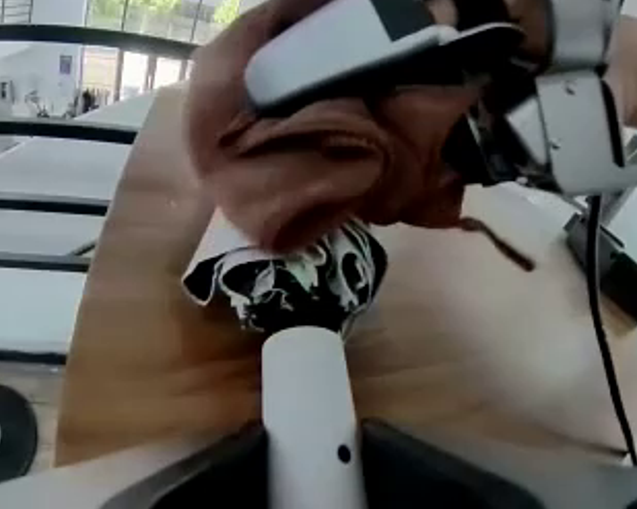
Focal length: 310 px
pixel <450, 36> distance to camera	0.103 m.
the cloth @ <337, 157> distance from viewpoint	0.125 m.
pixel <316, 91> depth estimate	0.119 m.
true distance pixel <541, 62> to pixel <73, 130>	0.696 m.
